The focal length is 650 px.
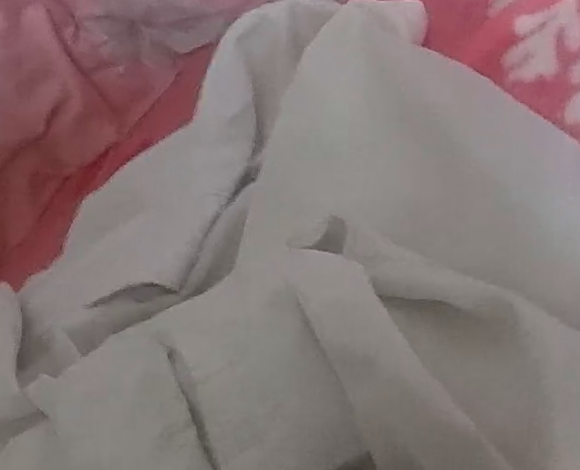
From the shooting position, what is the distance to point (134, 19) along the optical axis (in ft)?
1.423

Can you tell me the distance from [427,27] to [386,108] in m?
0.084

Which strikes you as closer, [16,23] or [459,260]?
[459,260]

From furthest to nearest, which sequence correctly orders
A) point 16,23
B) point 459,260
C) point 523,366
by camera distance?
point 16,23
point 459,260
point 523,366

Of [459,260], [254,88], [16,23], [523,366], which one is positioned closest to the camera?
[523,366]

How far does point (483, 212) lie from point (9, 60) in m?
0.384

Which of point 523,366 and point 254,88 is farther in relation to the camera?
point 254,88

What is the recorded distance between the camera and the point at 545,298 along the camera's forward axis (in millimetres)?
132

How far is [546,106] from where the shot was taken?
0.184m

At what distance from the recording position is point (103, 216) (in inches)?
12.86

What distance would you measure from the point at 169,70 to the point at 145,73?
0.061 ft

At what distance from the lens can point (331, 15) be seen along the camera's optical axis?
26.4cm

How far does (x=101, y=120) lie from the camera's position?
1.608ft

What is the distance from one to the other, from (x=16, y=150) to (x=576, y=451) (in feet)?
1.571

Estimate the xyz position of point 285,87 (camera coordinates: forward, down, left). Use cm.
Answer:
(26.6, -6.1, 0.1)

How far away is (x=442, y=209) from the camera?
166 millimetres

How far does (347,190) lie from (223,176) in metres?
0.080

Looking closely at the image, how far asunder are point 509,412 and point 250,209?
134mm

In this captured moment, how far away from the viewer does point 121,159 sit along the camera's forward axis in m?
0.478

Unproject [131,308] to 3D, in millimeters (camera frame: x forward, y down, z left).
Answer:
(252, 28, 62)

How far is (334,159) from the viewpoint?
0.207 metres

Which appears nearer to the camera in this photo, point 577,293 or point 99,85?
point 577,293

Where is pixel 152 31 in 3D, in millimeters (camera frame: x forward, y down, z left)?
(449, -148, 95)
